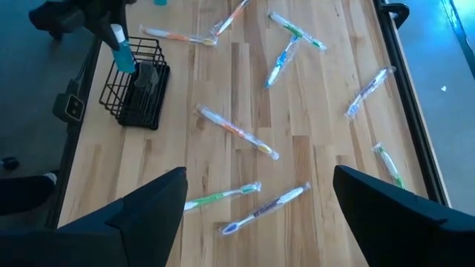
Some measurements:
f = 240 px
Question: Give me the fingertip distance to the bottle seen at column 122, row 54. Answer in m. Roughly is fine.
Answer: About 0.41 m.

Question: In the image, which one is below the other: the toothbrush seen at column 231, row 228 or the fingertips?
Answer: In the image, the toothbrush seen at column 231, row 228 is below the fingertips.

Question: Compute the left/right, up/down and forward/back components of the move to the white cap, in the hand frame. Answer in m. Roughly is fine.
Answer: Should be 0.22 m to the left, 0.08 m up and 0.32 m forward.

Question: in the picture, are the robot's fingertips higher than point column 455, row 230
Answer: Yes.

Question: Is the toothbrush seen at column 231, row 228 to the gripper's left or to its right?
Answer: left

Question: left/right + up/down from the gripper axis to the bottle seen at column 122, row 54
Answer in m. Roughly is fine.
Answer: Aligning the claw with the bottle seen at column 122, row 54 in the tool frame takes 0.22 m to the left and 0.04 m up.

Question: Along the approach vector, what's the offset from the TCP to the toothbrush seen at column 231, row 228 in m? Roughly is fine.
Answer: Around 0.26 m to go.

